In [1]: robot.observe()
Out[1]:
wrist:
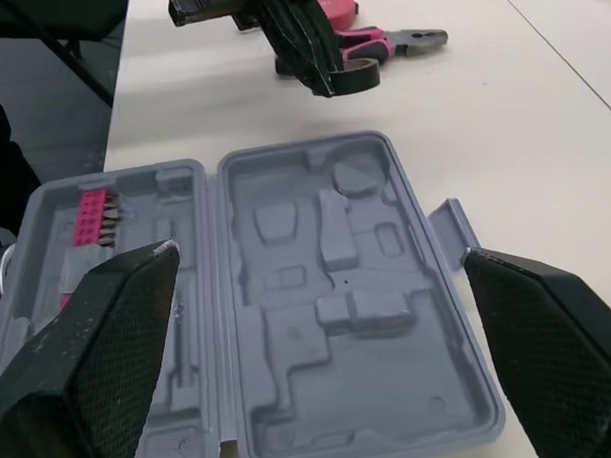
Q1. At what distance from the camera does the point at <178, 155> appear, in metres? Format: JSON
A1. {"answer_m": 0.312}

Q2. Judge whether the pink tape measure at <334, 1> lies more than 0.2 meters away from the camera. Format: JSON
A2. {"answer": true}

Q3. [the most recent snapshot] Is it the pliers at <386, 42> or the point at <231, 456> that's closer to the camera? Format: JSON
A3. {"answer": "point at <231, 456>"}

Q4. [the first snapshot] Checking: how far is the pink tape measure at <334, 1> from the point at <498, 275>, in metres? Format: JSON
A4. {"answer_m": 0.383}

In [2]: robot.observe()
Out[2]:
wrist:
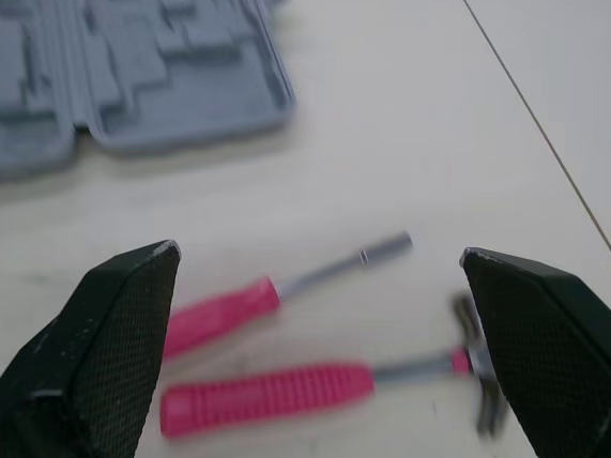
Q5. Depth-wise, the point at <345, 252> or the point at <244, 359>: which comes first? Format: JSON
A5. {"answer": "point at <244, 359>"}

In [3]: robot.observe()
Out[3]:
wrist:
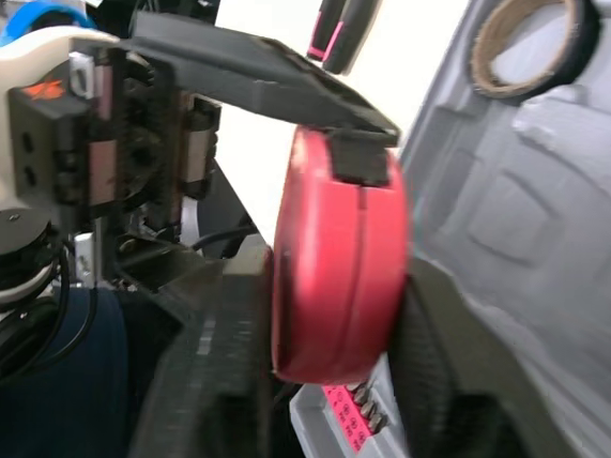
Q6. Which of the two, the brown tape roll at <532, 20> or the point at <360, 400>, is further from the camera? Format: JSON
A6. {"answer": "point at <360, 400>"}

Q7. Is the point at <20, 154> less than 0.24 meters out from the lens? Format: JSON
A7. {"answer": true}

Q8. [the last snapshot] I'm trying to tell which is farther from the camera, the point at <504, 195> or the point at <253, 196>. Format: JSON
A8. {"answer": "point at <253, 196>"}

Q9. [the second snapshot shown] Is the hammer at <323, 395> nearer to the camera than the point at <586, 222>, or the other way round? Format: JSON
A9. {"answer": "hammer at <323, 395>"}

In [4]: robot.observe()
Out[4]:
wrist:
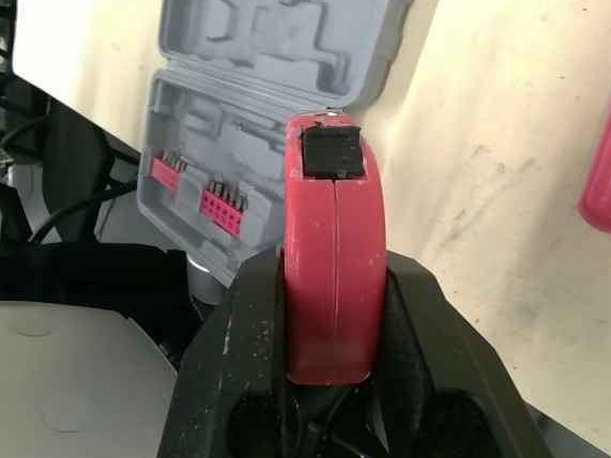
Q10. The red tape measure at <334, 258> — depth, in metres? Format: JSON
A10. {"answer_m": 0.071}

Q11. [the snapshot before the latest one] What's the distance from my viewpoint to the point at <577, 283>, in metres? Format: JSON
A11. {"answer_m": 0.128}

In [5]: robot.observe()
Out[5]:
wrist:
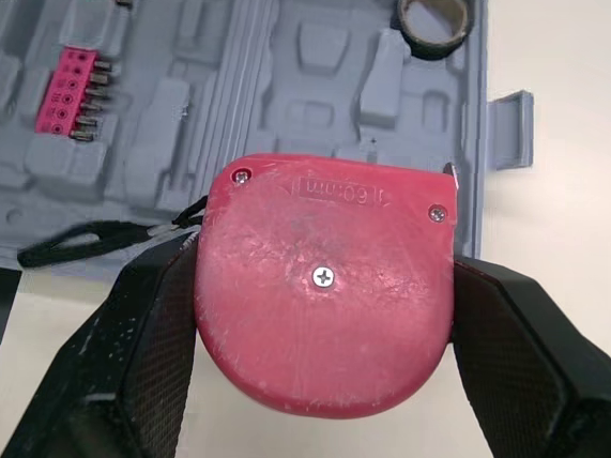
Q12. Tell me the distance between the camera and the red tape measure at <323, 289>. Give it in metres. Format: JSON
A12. {"answer_m": 0.089}

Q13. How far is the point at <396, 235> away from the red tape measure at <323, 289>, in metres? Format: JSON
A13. {"answer_m": 0.021}

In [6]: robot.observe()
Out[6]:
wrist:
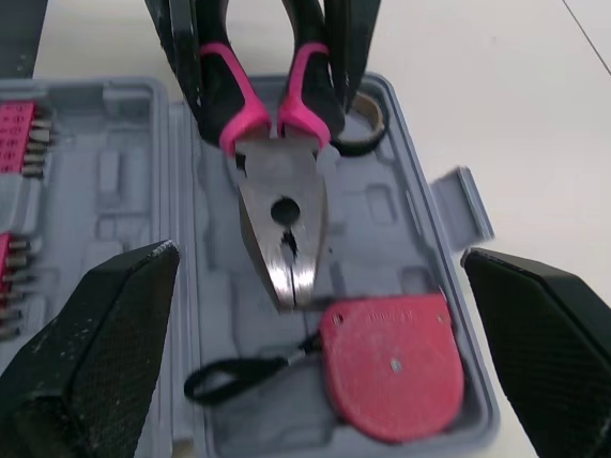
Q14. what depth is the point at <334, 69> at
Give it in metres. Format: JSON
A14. {"answer_m": 0.147}

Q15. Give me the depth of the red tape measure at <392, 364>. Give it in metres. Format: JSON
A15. {"answer_m": 0.169}

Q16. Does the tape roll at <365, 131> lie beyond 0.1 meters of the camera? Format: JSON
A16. {"answer": true}

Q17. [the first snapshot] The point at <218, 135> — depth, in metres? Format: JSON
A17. {"answer_m": 0.321}

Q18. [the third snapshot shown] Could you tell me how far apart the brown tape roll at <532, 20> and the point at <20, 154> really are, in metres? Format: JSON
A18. {"answer_m": 0.172}

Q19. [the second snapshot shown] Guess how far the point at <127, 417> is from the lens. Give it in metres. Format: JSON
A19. {"answer_m": 0.069}

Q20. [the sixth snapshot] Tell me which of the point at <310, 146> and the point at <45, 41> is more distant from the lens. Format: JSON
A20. {"answer": "point at <45, 41>"}

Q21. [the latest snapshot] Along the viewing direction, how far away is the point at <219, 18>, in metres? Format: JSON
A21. {"answer_m": 0.154}

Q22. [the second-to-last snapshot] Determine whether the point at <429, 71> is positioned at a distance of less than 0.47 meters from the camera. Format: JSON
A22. {"answer": true}

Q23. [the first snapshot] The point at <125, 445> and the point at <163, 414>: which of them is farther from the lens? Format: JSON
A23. {"answer": "point at <163, 414>"}

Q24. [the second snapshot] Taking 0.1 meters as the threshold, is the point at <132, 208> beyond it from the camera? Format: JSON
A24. {"answer": true}

